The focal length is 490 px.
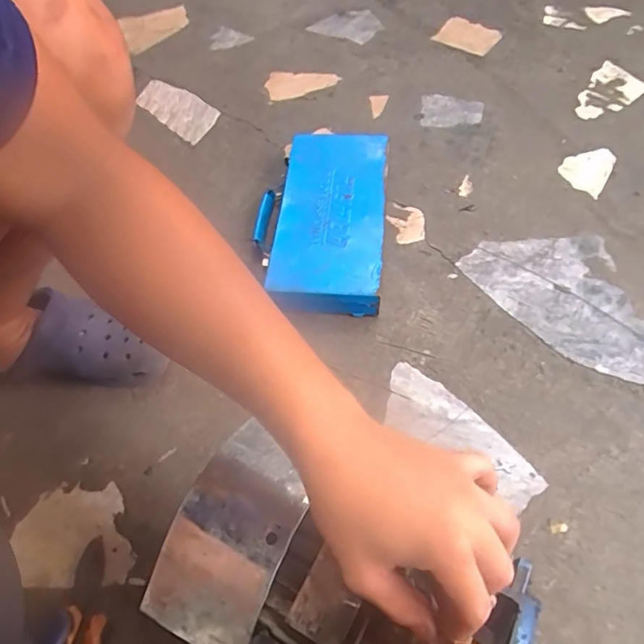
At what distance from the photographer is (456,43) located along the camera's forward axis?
3.314 feet

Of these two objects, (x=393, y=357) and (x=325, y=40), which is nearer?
(x=393, y=357)

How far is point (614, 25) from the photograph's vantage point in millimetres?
989

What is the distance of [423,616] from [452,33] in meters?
1.090

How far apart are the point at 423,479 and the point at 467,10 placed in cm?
115.8

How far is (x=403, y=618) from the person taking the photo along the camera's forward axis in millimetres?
288

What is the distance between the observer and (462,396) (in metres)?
0.591

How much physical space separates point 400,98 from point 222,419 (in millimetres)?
660

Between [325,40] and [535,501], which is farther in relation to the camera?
[325,40]

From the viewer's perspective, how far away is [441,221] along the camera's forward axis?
73.3 centimetres

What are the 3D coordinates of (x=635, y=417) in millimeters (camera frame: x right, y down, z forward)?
(357, 108, 561)

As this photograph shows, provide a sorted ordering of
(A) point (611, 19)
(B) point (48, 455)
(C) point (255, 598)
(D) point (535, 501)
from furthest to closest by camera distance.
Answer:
(A) point (611, 19) > (B) point (48, 455) > (D) point (535, 501) > (C) point (255, 598)

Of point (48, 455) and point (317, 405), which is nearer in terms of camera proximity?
point (317, 405)

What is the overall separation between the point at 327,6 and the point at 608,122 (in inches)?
24.81

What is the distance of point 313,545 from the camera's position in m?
0.360

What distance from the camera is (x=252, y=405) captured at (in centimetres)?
31.1

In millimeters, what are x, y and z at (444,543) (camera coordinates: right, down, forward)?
(64, 116, 259)

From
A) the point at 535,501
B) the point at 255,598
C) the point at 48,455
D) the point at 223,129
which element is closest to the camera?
the point at 255,598

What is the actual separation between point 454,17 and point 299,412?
1069 millimetres

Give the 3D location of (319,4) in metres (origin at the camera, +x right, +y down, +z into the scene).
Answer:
(-0.006, -0.691, 1.073)

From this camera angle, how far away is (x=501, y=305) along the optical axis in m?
0.649

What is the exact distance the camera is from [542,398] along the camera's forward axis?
58.6 cm

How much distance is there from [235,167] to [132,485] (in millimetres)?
531
